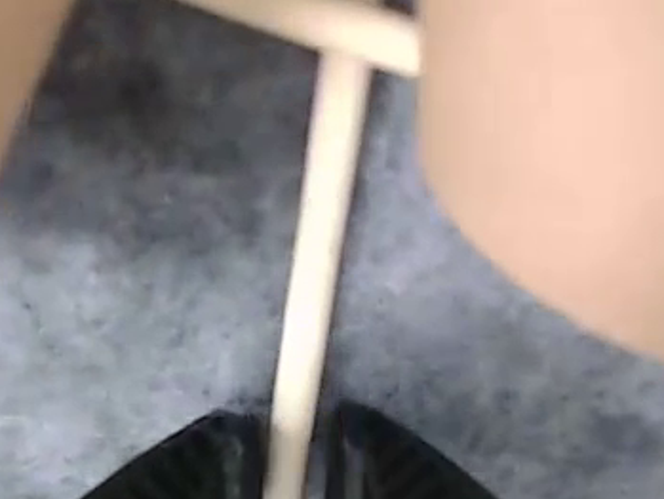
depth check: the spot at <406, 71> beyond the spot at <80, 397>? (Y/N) N
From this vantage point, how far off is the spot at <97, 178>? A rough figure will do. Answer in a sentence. It's roughly 0.10 m from the lens.
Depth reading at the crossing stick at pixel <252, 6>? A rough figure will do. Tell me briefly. About 0.09 m.
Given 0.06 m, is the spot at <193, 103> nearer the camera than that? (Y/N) N
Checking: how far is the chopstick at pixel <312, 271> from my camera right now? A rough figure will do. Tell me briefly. Maybe 0.10 m.
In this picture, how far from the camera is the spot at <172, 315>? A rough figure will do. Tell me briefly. About 0.11 m from the camera.
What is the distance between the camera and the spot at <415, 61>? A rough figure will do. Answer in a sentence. The camera is 0.09 m from the spot at <415, 61>.
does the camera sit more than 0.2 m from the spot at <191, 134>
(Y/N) N
